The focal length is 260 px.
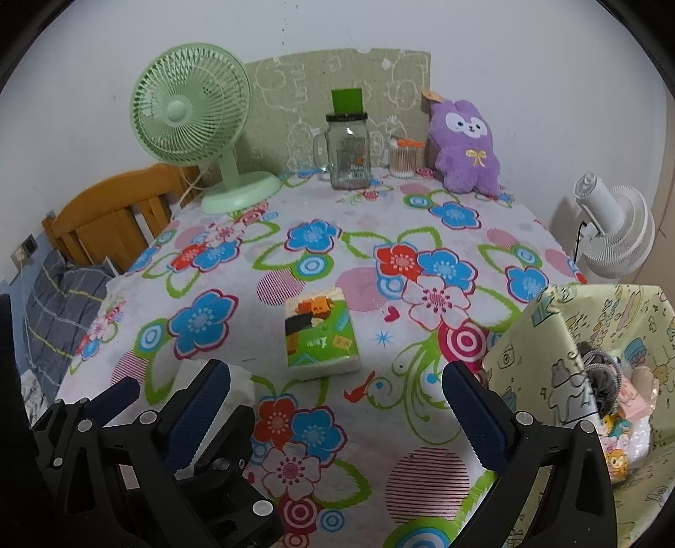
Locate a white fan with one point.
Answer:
[611,232]

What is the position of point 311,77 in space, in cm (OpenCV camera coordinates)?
(-5.0, -43.8, 40.5)

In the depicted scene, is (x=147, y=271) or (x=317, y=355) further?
(x=147, y=271)

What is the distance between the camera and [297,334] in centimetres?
19.7

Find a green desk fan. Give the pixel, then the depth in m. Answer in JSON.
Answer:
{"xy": [190, 122], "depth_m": 0.279}

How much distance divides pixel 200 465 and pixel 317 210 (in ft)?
1.230

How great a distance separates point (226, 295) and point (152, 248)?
0.817 ft

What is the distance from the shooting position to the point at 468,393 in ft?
0.278

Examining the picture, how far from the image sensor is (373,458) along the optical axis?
14.5cm

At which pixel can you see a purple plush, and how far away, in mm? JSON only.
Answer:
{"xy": [466, 143], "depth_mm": 377}

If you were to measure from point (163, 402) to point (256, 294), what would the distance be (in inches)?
5.88

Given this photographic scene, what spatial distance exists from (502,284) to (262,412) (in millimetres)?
269

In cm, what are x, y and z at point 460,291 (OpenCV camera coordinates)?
(12.7, 0.2, 24.6)

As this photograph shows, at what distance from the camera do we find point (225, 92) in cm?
26.7

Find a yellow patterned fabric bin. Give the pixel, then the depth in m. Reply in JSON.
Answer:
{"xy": [548, 350], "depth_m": 0.095}

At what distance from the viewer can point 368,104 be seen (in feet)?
1.460

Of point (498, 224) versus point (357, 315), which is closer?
point (357, 315)

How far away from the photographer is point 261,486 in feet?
0.437

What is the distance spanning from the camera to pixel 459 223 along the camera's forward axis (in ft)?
1.120

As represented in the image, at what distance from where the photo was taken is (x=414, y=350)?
20.5 cm

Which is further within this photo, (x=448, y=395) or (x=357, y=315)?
(x=357, y=315)

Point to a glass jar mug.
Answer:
(347, 152)
